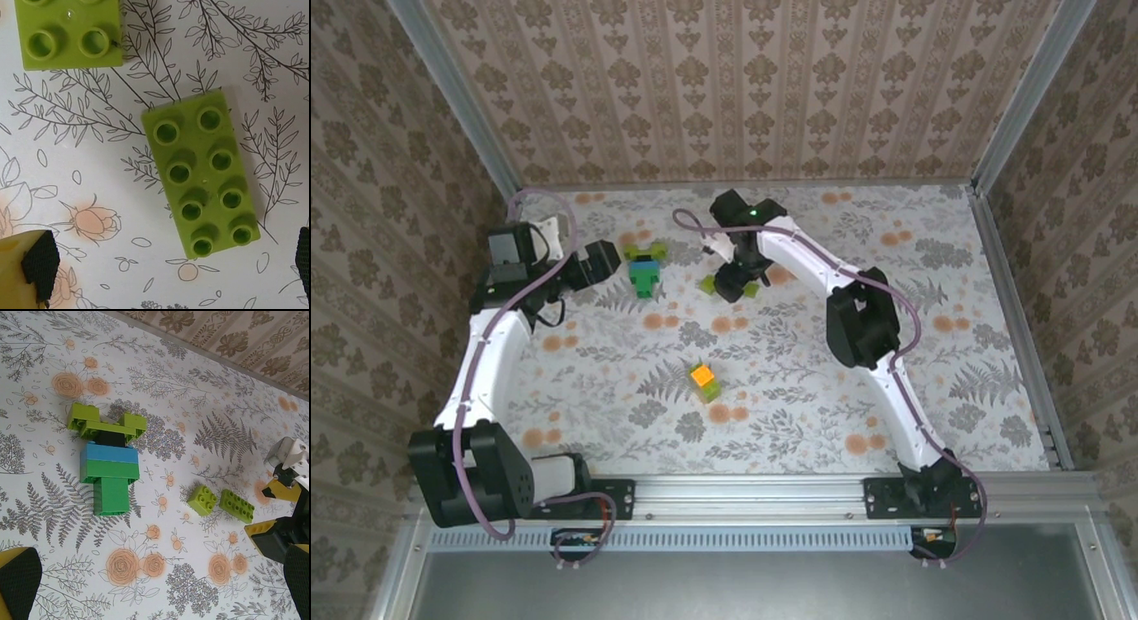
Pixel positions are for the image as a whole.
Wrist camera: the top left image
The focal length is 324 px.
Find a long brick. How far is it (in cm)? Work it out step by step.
Position in the image: (201, 173)
Opposite edges: (163, 188), (242, 163)
Span in the image = sqrt((242 - 163)^2 + (188 - 163)^2) = 83 px
True span: about 3.1 cm
Distance = focal length * true span / span in the image = 324 * 3.1 / 83 = 12.1 cm
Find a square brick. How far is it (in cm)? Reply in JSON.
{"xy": [67, 16], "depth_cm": 9.8}
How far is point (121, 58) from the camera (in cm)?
10.3
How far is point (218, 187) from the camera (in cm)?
12.2
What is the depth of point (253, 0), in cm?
11.9
